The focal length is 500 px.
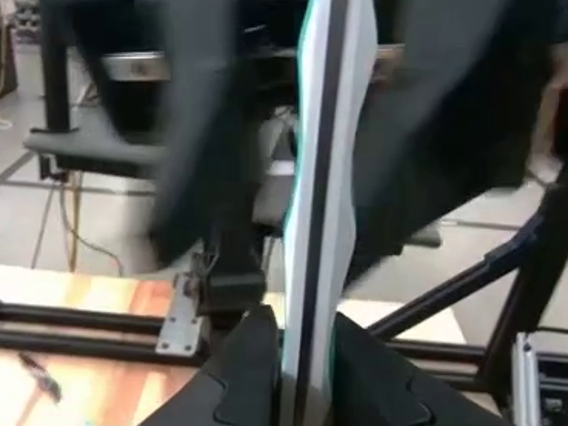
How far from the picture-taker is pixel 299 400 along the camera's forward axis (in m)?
0.084

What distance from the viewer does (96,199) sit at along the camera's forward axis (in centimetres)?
285.8

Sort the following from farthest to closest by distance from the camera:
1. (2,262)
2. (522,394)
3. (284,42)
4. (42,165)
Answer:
1. (2,262)
2. (42,165)
3. (522,394)
4. (284,42)

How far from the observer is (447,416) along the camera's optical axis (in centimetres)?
6.1

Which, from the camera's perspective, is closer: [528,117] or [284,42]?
[528,117]

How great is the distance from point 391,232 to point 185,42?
3.02 inches

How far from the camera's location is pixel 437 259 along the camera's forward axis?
276.9 centimetres

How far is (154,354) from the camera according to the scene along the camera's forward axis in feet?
2.117

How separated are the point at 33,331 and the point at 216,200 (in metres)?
0.666

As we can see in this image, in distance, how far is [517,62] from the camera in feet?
0.372

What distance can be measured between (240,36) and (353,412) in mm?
102

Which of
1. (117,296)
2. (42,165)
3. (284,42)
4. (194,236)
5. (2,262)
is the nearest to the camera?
(194,236)

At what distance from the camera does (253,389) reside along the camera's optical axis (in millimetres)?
67

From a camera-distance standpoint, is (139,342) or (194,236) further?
(139,342)

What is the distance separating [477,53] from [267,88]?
0.206 feet

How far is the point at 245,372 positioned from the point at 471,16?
0.090 m

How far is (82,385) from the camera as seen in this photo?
60.0 cm

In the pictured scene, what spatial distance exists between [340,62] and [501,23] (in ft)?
0.176

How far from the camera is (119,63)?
0.162 metres

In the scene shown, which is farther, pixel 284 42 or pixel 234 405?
pixel 284 42

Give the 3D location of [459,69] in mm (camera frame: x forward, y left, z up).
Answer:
(111, -37, 30)

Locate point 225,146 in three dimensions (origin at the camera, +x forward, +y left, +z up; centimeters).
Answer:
(12.5, 1.5, 1.6)

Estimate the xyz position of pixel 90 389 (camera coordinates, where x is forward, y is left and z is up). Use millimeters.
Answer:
(594, 242, -221)
